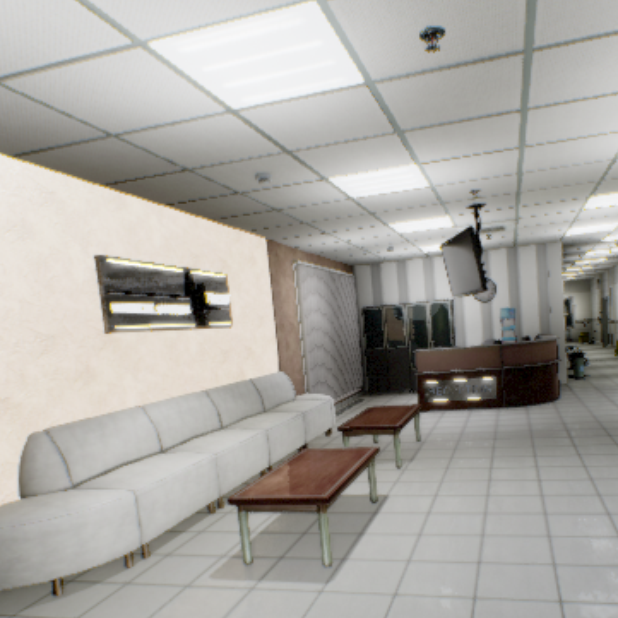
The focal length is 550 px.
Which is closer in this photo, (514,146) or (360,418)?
(514,146)

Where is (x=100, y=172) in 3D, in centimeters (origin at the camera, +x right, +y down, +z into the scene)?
(-183, -117, 539)

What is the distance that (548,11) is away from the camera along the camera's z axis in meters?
3.07

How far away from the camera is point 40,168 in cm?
520

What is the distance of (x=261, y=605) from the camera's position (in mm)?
3314

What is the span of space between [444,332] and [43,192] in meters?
9.54

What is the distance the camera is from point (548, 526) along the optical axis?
3.99m

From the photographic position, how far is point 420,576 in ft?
11.2

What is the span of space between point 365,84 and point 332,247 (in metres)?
6.91

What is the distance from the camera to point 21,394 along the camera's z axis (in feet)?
15.1

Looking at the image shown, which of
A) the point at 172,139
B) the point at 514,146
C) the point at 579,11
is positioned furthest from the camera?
the point at 514,146

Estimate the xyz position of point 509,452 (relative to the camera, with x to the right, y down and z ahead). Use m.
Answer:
(2.51, 1.80, 6.43)

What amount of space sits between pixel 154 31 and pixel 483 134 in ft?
9.60

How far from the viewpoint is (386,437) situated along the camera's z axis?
8.20m

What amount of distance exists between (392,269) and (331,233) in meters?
4.90

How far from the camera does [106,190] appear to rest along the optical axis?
5958 mm

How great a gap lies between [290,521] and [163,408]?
196cm

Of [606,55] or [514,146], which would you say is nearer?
[606,55]

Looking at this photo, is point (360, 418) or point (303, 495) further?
point (360, 418)

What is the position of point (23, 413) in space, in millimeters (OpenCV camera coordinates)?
(-2265, 875, 4594)

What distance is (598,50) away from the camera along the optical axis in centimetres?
352

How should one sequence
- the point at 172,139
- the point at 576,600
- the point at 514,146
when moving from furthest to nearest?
the point at 514,146, the point at 172,139, the point at 576,600

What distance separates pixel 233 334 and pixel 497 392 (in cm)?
498
